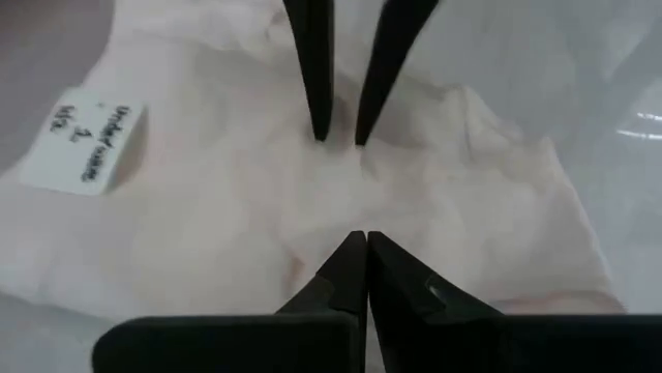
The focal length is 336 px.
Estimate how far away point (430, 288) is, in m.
0.067
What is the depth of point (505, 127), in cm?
15.7
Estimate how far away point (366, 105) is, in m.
0.117
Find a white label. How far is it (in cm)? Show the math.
Position in the image: (88, 142)
Edges: (45, 125), (121, 160)
Apparent span = √((121 - 45)² + (160 - 125)²) = 84 px
Physical span ≈ 3.5 cm
Depth = focal length × physical span / apparent span = 336 × 3.5 / 84 = 14.0 cm
